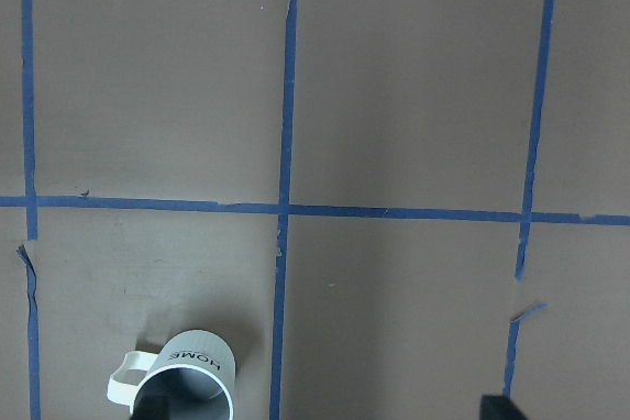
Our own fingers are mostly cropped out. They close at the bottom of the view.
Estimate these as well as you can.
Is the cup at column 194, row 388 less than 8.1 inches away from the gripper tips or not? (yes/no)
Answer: No.
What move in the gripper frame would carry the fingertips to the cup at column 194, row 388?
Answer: 4.0 inches left / 5.8 inches down / 13.3 inches forward.
